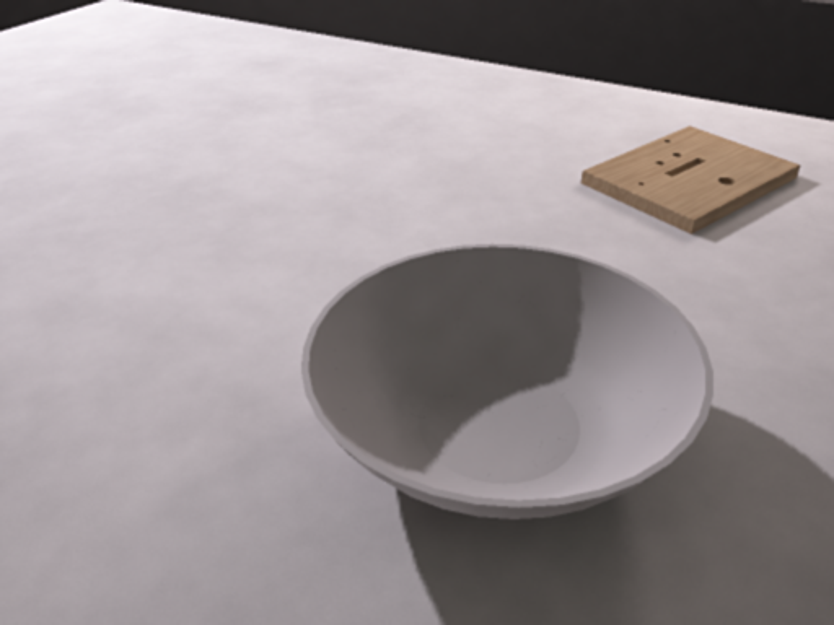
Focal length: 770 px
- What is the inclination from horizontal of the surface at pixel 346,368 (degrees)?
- 53°
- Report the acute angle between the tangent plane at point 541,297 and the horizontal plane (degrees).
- 53°
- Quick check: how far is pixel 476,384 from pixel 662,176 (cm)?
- 25 cm
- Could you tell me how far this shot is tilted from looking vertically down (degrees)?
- 54°
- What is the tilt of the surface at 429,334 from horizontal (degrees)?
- 43°
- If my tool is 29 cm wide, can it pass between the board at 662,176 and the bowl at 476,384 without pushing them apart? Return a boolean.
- false
